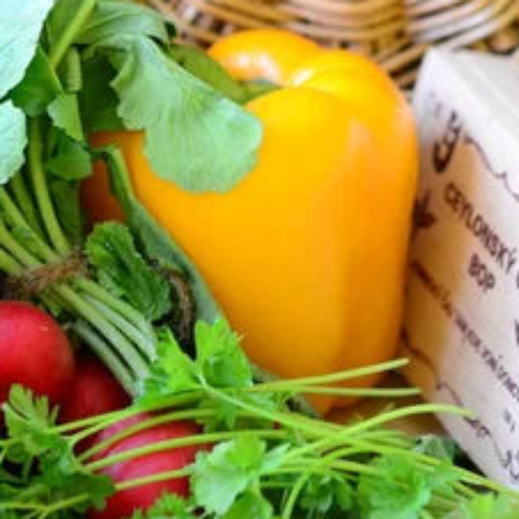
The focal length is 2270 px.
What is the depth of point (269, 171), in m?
0.540
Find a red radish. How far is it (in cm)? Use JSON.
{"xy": [8, 354], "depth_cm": 48.9}
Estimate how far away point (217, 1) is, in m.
0.614
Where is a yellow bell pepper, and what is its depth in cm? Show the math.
Pixel: (301, 210)
Edges: (297, 35), (315, 407)
Size in the image = √((315 - 297)² + (407 - 35)²) = 372 px
True size ≈ 9.0 cm
Distance from the camera = focal length × true size / size in the image = 2270 × 9.0 / 372 = 54.9 cm
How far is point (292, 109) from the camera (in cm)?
54.5
